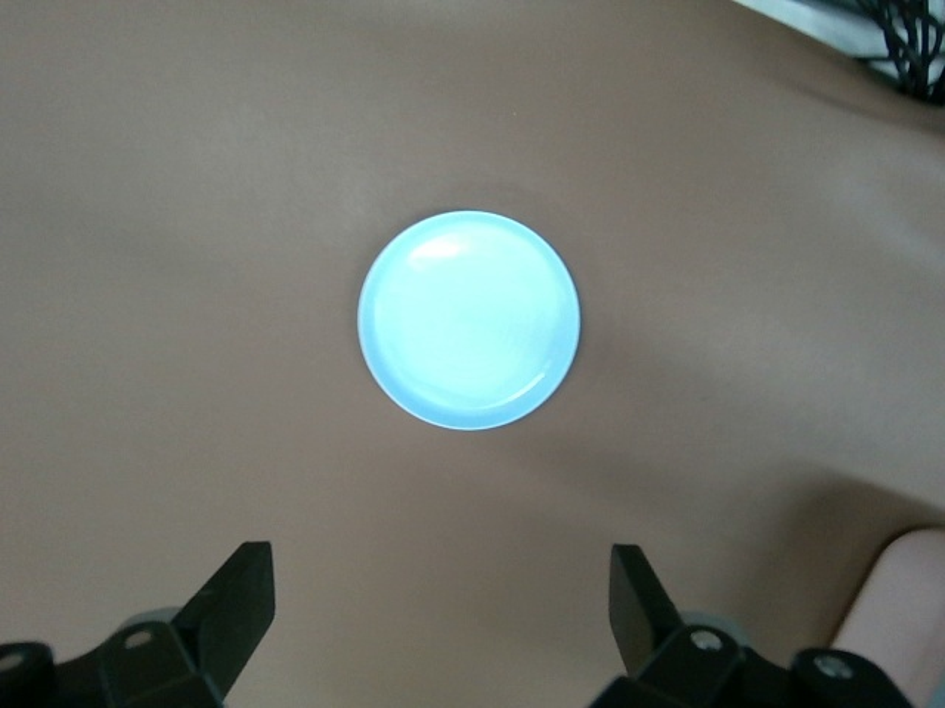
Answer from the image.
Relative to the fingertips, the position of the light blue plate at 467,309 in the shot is higher.
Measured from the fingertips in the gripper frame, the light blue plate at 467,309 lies 1 mm to the right, 77 mm up and 340 mm forward.
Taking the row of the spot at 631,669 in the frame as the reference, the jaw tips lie above it.
